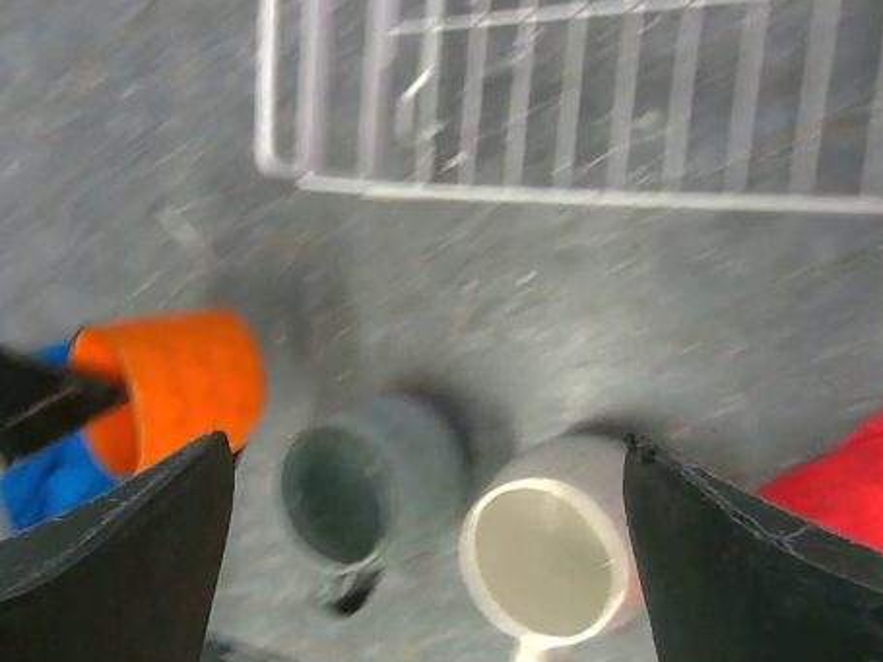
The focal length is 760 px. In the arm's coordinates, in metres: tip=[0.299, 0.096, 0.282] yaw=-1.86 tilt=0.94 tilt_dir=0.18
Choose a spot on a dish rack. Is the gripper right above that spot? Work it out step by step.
Dish rack: at (765, 59)
Where the gripper would land: (716, 367)
Gap right in the picture ≈ 0.019 m
Gap up in the picture ≈ 0.147 m
Picture right, in the arm's axes = (cos(yaw), sin(yaw)) = (cos(-1.86), sin(-1.86)) = (-0.285, -0.958)
Picture up, in the arm's axes = (-sin(yaw), cos(yaw)) = (0.958, -0.285)
Move = gap right · picture right + gap up · picture up = 0.019 · (-0.285, -0.958) + 0.147 · (0.958, -0.285) = (0.135, -0.060) m
Target = tip + move = (0.299, 0.096) + (0.135, -0.060) = (0.434, 0.036) m
Distance to move = √(0.135² + (-0.060)²) = 0.148 m
Lined up (within 0.02 m)? 0.148 ≥ 0.02, so no
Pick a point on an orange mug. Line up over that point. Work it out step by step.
Orange mug: at (191, 371)
Where the gripper would land: (716, 367)
Gap right in the picture ≈ -0.251 m
Gap up in the picture ≈ -0.004 m
Picture right, in the arm's axes = (cos(yaw), sin(yaw)) = (cos(-1.86), sin(-1.86)) = (-0.285, -0.958)
Picture up, in the arm's axes = (-sin(yaw), cos(yaw)) = (0.958, -0.285)
Move = gap right · picture right + gap up · picture up = -0.251 · (-0.285, -0.958) + (-0.004) · (0.958, -0.285) = (0.068, 0.242) m
Target = tip + move = (0.299, 0.096) + (0.068, 0.242) = (0.367, 0.338) m
Distance to move = √(0.068² + 0.242²) = 0.251 m
Lined up already (within 0.02 m)? 0.251 ≥ 0.02, so no
